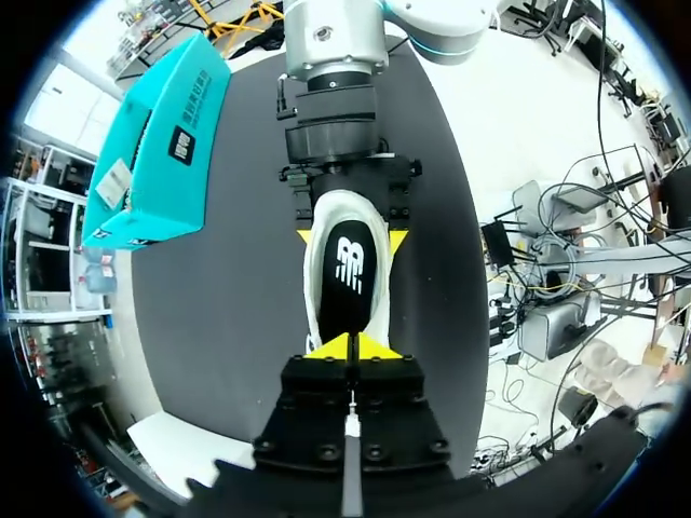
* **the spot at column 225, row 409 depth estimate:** 30 centimeters.
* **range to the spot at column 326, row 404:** 7 centimeters.
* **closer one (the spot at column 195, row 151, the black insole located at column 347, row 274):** The black insole located at column 347, row 274.
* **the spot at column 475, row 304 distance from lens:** 26 centimeters.
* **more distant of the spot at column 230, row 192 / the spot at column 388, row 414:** The spot at column 230, row 192.
